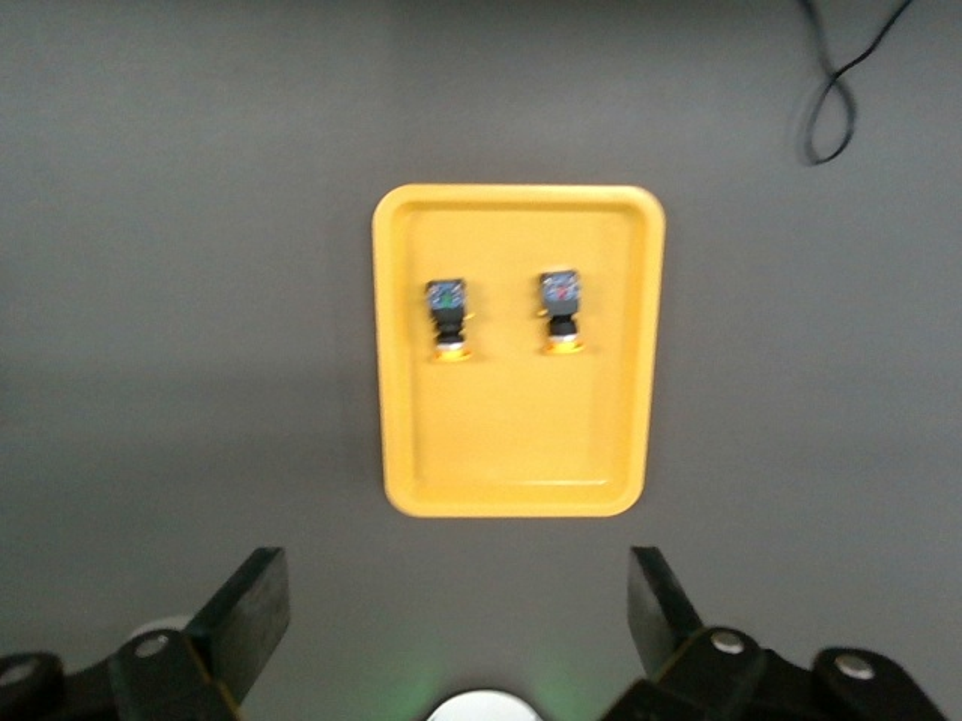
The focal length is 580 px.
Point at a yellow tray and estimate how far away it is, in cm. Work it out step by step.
Pixel: (508, 431)
Edge pixels: (518, 187), (518, 515)
Span in pixels = 515 - 187 = 328 px
True span ≈ 33.2 cm
Distance from the camera = focal length × true span / span in pixels = 580 × 33.2 / 328 = 58.7 cm
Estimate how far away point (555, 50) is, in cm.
51.9
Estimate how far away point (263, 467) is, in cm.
62.9
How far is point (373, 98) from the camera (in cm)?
53.0
